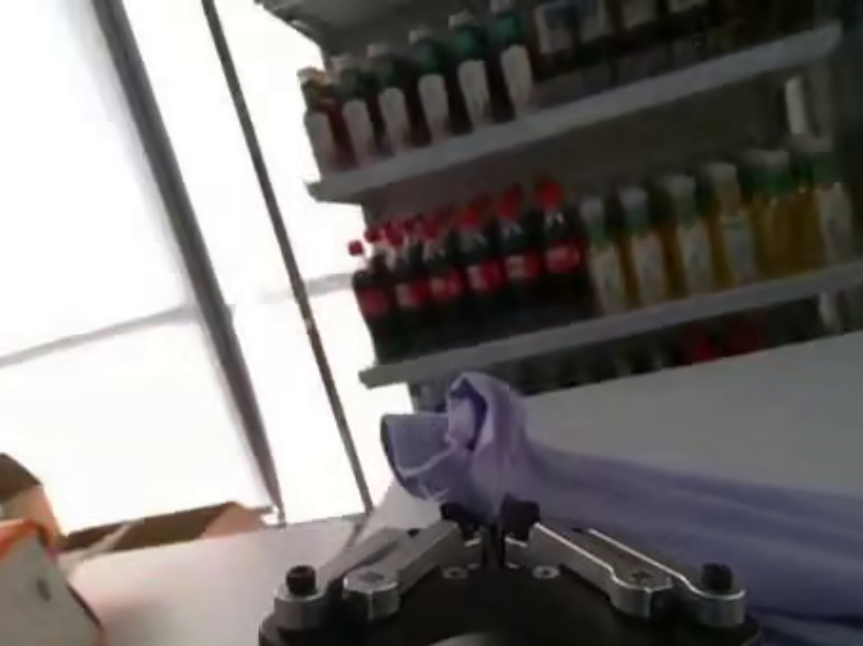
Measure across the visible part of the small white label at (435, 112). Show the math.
Actual size ≈ 10.6 cm
Endpoints: (430, 74), (439, 138)
Size in pixels = √((439 − 430)² + (138 − 74)²) = 65 px
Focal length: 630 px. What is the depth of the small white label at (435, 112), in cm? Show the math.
Depth = focal length × actual size ÷ size in pixels = 630 × 10.6 ÷ 65 = 102.7 cm
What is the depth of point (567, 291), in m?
1.113
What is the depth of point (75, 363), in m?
2.181
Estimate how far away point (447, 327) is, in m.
1.173
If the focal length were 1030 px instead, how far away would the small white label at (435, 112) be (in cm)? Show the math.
Depth = focal length × actual size ÷ size in pixels = 1030 × 10.6 ÷ 65 = 168.0 cm
